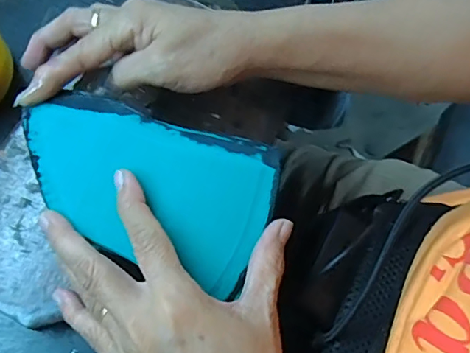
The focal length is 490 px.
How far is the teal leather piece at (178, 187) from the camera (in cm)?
29.1
